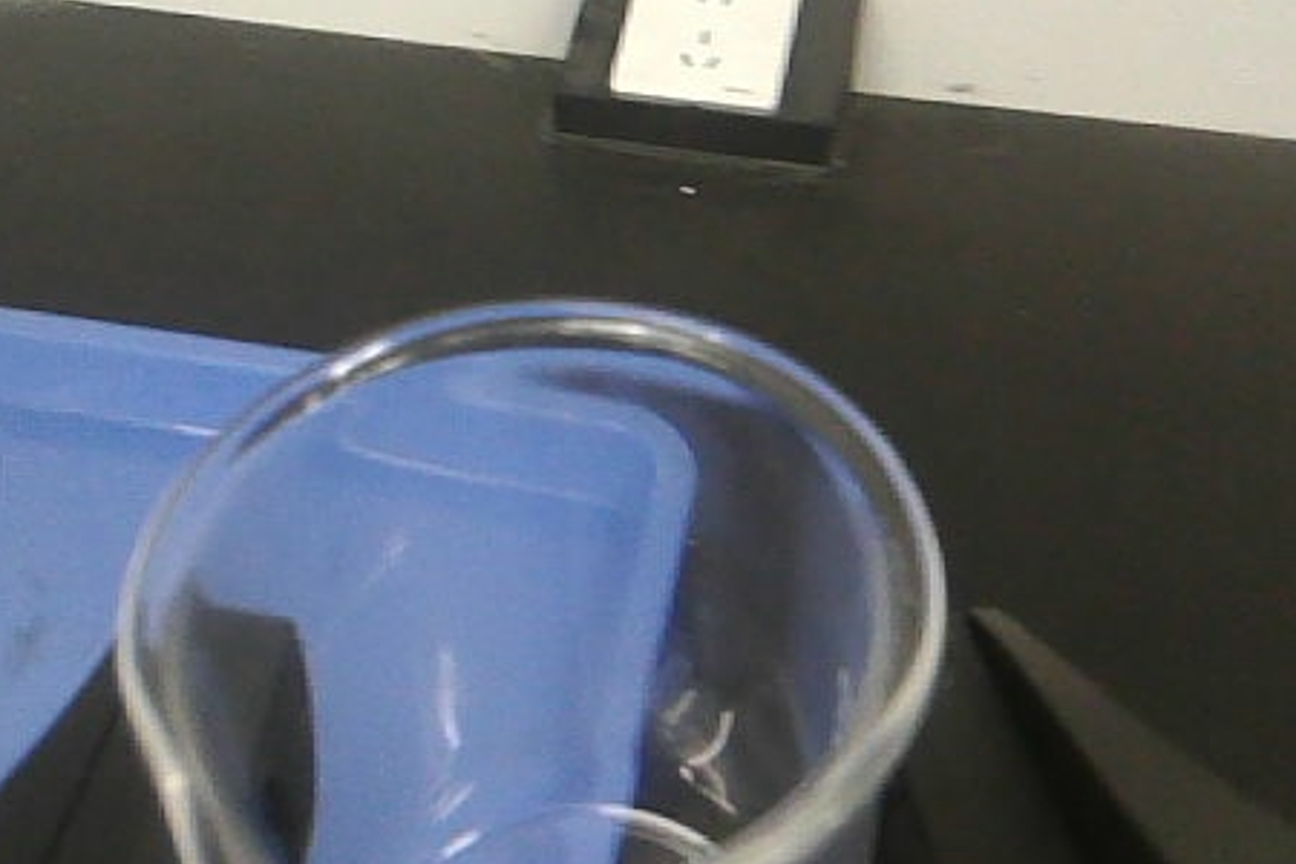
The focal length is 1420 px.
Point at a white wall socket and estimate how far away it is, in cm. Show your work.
Pixel: (709, 27)
Edges: (623, 21), (791, 42)
Span in the image = √((791 - 623)² + (42 - 21)²) = 169 px
Actual span ≈ 8.9 cm
Depth = focal length × actual span / span in the image = 1420 × 8.9 / 169 = 74.8 cm
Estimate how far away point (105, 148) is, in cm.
74.8
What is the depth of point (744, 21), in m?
0.75
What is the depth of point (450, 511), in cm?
13.8
